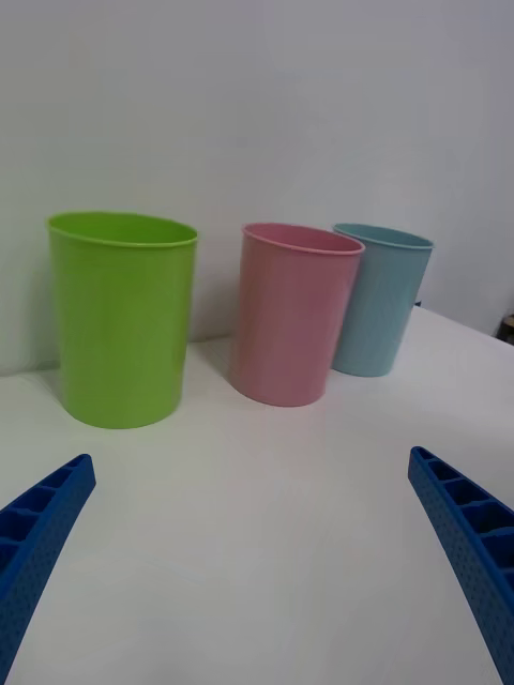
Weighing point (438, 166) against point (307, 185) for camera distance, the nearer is point (307, 185).
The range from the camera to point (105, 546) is 353 millimetres.
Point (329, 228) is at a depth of 799 millimetres.
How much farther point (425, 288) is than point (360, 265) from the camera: 480 millimetres.
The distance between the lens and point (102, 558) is 342 millimetres.
